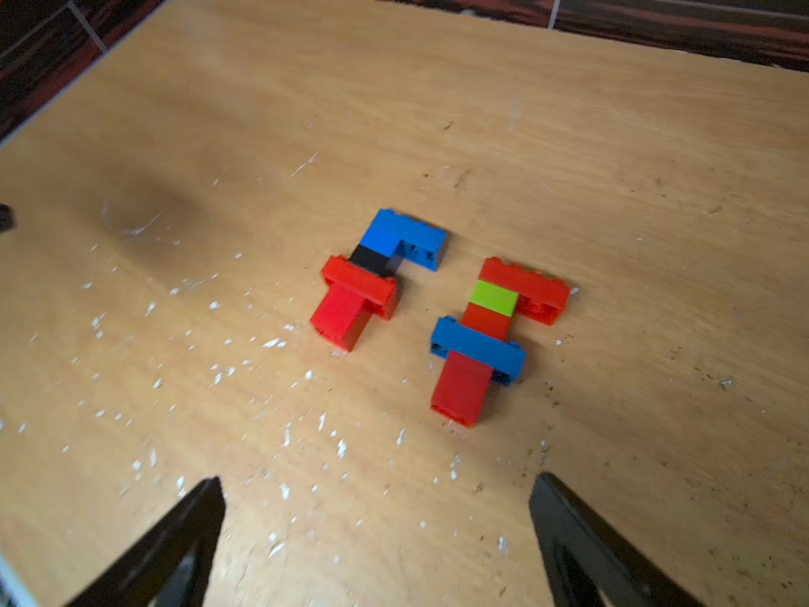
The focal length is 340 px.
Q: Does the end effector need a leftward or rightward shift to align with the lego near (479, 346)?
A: Right
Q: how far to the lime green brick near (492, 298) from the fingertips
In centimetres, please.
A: 18.8 cm
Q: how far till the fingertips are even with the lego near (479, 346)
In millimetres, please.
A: 138 mm
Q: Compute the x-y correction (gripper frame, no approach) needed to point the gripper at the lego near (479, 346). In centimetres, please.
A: 7.6 cm right, then 4.5 cm down
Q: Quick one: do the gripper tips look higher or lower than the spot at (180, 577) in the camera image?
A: Higher
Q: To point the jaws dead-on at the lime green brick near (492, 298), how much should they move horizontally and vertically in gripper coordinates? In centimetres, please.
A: 8.9 cm right, then 2.3 cm down
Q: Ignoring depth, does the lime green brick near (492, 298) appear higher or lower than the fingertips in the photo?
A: Higher
